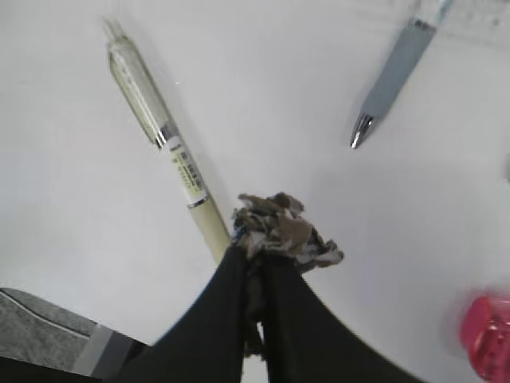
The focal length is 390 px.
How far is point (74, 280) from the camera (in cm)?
24.1
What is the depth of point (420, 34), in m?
0.156
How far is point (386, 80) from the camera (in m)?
0.164
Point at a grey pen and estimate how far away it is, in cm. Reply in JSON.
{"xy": [417, 35], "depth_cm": 15.6}
